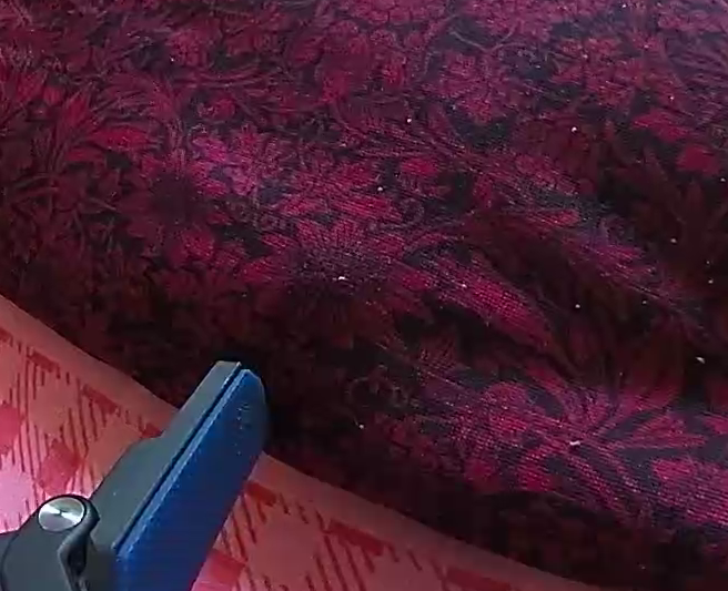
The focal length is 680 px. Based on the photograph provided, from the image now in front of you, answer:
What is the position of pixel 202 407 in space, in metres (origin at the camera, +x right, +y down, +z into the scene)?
(-0.027, 0.019, 0.110)

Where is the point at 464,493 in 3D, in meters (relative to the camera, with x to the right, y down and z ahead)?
(0.016, 0.035, 0.115)

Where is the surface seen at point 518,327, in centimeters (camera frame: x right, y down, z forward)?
(2.8, 0.6, 12.0)

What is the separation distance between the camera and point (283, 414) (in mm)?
135

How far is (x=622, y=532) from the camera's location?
0.339 feet

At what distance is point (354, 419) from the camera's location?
0.412 feet

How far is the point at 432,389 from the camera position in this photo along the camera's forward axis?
0.122 metres

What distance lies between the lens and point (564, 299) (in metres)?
0.119

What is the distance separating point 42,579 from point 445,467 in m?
0.070

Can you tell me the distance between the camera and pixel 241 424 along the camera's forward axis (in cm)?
11.8

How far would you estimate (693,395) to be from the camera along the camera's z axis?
111mm

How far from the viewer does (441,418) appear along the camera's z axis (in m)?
0.119

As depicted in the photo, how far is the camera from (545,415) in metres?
0.115
